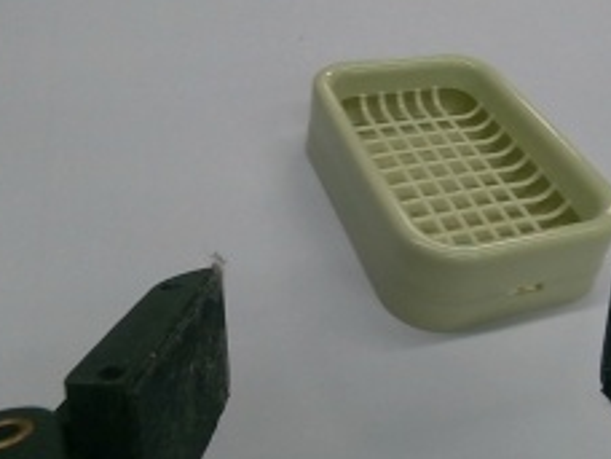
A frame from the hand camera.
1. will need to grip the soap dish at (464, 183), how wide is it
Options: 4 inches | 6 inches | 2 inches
4 inches
